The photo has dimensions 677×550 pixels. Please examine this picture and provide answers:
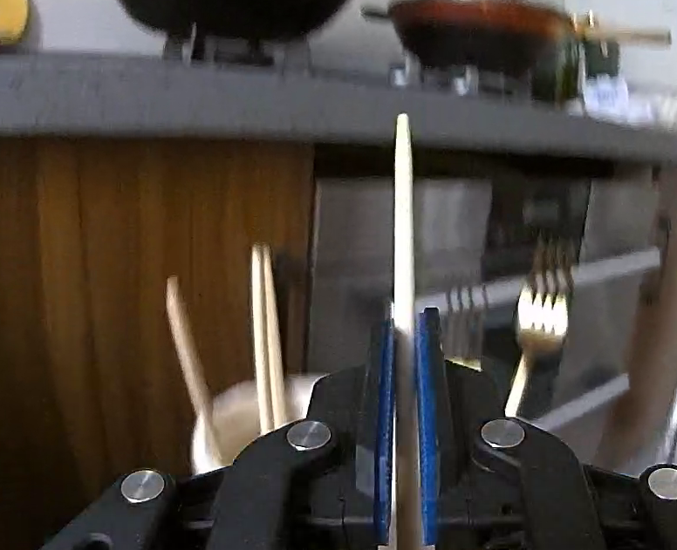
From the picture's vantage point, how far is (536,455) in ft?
0.243

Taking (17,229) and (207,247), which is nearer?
(17,229)

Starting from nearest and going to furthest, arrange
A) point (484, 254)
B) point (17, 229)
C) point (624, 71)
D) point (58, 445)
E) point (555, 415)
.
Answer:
point (17, 229) < point (58, 445) < point (484, 254) < point (555, 415) < point (624, 71)

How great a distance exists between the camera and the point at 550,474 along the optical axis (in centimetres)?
7.0

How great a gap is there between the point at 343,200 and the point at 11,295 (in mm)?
279

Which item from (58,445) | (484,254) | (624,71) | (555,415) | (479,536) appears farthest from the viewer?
(624,71)

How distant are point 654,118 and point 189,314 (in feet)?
2.959

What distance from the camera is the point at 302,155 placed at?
42.0cm

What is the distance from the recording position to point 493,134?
476 millimetres

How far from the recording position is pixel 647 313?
820 millimetres

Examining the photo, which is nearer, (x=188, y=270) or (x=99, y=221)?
(x=99, y=221)

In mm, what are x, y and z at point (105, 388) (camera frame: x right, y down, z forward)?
(-185, 94, 393)

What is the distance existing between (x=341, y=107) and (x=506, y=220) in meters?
0.259

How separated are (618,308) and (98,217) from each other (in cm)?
73.3

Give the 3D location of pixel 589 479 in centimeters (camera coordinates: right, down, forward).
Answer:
(3.6, 3.2, 7.0)

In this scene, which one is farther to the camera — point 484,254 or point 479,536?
point 484,254

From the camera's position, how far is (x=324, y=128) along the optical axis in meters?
0.389

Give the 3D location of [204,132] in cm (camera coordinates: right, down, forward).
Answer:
(-9.2, -9.4, 34.6)

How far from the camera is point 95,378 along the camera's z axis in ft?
1.272

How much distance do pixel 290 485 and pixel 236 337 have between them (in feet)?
1.220

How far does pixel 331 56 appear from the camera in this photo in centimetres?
101.0

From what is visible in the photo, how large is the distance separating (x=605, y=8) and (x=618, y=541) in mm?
1480

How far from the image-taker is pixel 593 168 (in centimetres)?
72.5
